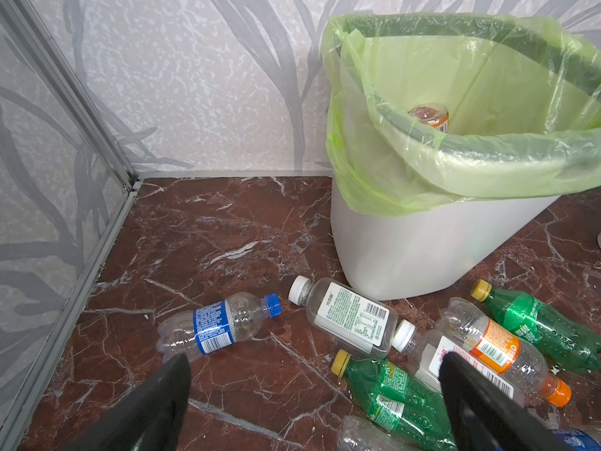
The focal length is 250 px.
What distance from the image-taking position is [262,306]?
14.15 inches

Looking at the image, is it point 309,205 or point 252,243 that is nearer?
point 252,243

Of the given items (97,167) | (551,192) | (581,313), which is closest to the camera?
(551,192)

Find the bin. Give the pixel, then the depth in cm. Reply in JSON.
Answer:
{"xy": [424, 250], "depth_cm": 26.2}

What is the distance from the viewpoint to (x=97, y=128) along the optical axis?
0.503 metres

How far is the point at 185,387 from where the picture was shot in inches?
3.75

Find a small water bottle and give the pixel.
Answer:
[221, 324]

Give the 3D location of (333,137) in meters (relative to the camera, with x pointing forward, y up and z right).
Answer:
(0.274, 0.090, 0.037)

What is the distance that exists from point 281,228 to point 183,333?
23.3cm

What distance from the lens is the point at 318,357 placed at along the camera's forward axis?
0.361 meters

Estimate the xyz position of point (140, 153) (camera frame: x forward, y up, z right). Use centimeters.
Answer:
(57.2, 14.7, -34.6)

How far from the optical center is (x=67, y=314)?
0.452 m

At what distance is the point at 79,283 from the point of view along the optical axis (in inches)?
18.95

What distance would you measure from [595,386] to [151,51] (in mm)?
820

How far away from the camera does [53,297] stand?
445mm

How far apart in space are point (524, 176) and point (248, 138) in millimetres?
497

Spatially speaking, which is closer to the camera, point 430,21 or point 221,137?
point 430,21

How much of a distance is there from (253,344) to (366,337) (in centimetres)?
16.3

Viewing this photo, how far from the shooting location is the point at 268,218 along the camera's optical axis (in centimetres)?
50.9
